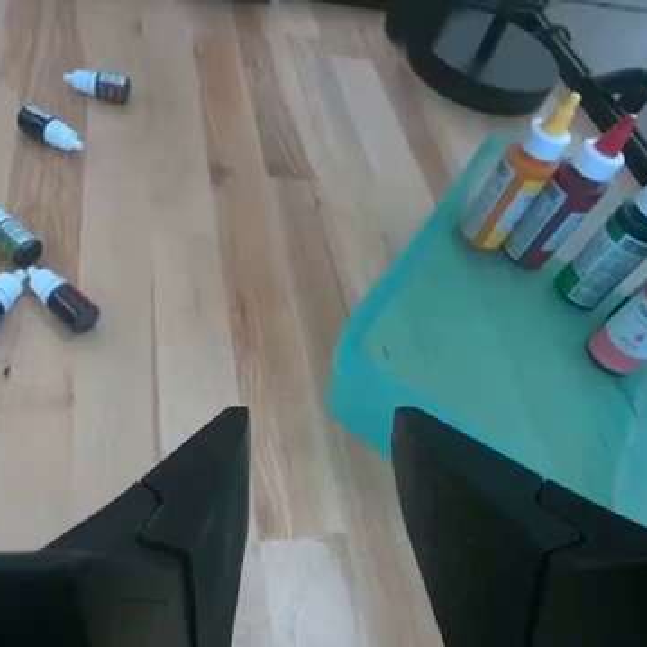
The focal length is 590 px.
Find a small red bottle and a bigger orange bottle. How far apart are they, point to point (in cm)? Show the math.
Small red bottle: at (572, 195), depth ≈ 37.8 cm
Bigger orange bottle: at (523, 172), depth ≈ 37.8 cm
Gap in the image plane ≈ 3.5 cm
Depth gap = 37.8 − 37.8 = 0.0 cm
Distance = √(gap in the image plane² + depth gap²) = √(3.5² + 0.0²) = 3.5 cm
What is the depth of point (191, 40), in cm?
52.6
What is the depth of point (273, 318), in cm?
36.0
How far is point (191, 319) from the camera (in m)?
0.347
